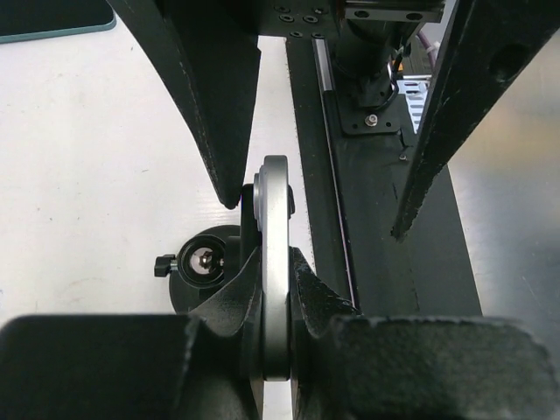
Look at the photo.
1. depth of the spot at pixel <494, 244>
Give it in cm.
I'd say 37.1 centimetres.
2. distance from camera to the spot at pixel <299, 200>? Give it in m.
Around 0.367 metres.
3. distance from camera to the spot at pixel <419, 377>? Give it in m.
About 0.031 metres from the camera.
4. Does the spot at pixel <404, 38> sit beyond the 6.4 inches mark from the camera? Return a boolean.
True
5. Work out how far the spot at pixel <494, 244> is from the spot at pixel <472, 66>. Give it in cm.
I get 34.7 centimetres.
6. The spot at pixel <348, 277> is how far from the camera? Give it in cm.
Roughly 35.2 centimetres.
